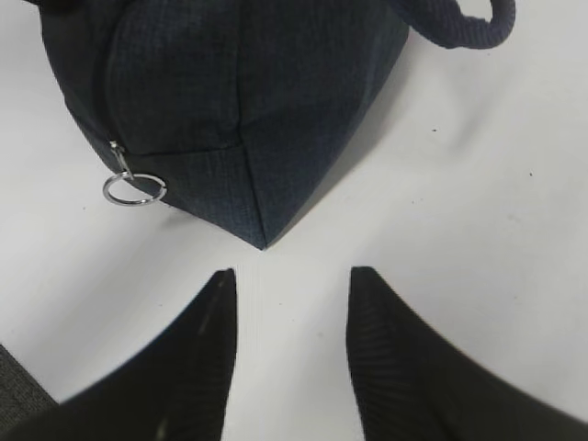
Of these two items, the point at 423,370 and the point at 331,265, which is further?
the point at 331,265

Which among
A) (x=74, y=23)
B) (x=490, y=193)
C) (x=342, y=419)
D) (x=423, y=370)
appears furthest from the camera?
(x=490, y=193)

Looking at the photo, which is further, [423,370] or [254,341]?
[254,341]

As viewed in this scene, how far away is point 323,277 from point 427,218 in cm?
7.7

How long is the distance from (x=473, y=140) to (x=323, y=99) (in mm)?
149

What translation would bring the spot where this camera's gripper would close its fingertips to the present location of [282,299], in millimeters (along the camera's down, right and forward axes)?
(31, -7, 144)

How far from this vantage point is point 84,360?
254 mm

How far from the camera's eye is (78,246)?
0.291 meters

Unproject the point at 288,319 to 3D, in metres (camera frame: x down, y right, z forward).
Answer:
(0.066, -0.004, 0.259)

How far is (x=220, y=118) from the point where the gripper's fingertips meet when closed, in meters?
0.093

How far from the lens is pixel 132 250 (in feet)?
0.942

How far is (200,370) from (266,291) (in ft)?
0.630

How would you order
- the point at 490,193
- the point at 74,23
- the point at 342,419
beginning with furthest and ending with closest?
the point at 490,193
the point at 342,419
the point at 74,23

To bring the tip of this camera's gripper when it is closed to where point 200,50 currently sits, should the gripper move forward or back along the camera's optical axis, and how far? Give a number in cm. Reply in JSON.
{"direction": "forward", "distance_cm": 3.1}

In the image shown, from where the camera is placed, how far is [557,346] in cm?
24.5

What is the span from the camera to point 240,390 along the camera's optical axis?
0.791ft

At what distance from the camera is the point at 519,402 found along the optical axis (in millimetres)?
64

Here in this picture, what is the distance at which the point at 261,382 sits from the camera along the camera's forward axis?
0.242m

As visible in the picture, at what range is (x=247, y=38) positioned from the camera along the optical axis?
0.155m

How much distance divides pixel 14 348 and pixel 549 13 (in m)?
0.458

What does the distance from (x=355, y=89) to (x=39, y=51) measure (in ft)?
0.991

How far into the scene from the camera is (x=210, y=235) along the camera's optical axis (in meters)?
0.289

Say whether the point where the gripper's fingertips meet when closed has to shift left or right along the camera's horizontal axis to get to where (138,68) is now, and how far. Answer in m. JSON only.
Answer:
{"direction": "left", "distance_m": 0.053}

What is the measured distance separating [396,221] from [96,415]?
0.244 m

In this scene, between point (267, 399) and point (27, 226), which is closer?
point (267, 399)

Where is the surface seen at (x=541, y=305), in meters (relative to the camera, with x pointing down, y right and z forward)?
(0.057, 0.138, 0.257)

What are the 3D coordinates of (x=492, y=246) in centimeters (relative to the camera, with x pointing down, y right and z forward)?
(2.6, 12.0, 27.6)
